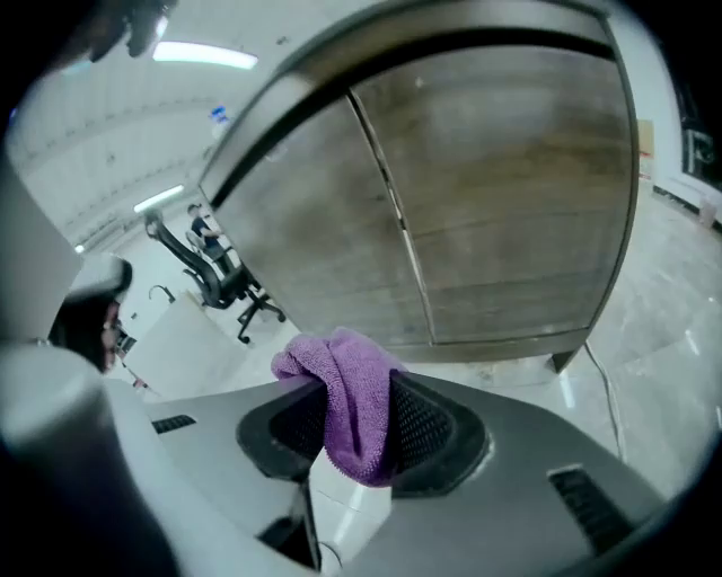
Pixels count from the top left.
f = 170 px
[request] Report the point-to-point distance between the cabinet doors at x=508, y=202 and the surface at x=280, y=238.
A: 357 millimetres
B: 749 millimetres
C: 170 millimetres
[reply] A
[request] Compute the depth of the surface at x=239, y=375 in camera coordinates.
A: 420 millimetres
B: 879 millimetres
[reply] B
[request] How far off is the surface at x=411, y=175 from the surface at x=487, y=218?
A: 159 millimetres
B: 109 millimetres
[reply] B
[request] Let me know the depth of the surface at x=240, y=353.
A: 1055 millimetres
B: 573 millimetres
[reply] A
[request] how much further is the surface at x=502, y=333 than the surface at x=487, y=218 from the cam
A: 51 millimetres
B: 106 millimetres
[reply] B
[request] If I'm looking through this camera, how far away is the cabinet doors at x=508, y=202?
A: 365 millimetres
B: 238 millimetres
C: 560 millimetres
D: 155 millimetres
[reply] D
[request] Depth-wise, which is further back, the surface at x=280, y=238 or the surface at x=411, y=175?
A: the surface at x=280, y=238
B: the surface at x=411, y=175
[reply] A
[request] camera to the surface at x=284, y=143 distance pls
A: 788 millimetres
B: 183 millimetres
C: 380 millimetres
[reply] B
